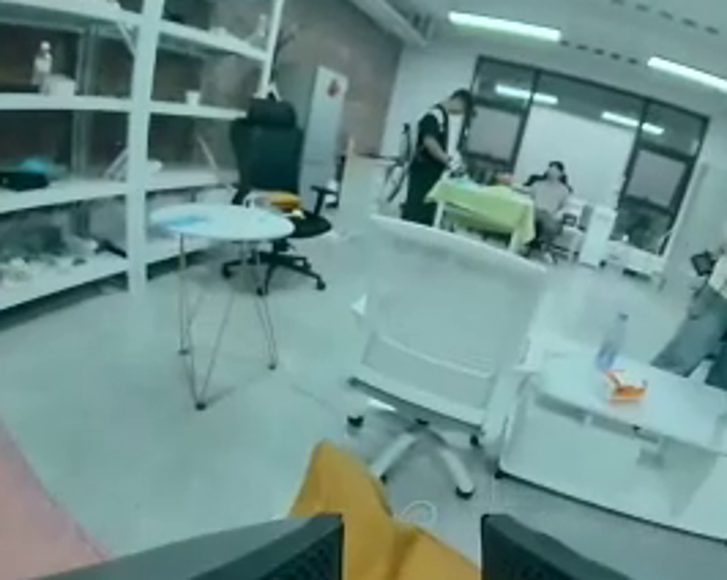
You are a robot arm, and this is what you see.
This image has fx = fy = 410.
range delta point <154, 132> minus point <58, 132> = 0.60 metres
range delta point <225, 72> minus point <411, 294> = 2.08 metres
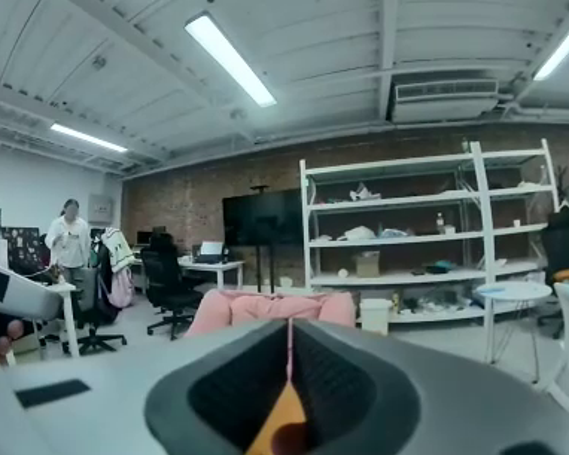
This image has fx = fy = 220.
range delta point <164, 246> minus point <392, 308> = 0.60 metres
range delta point <113, 323> minus point <446, 350> = 0.82 metres
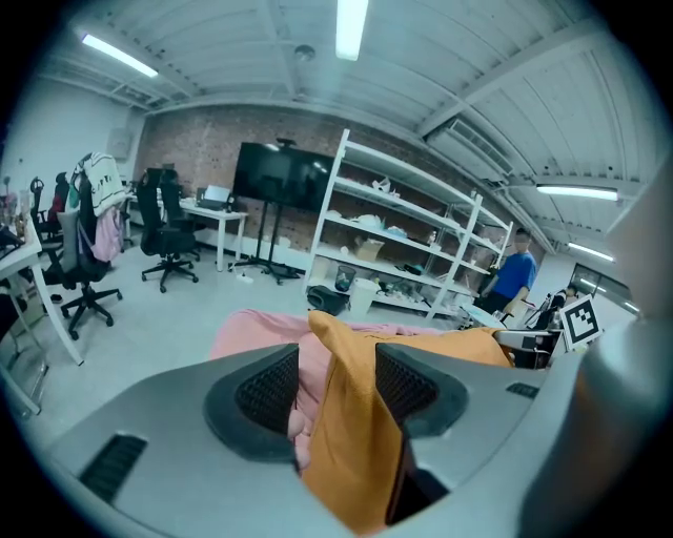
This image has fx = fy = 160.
range delta point <413, 187> minus point <279, 152> = 0.56 metres
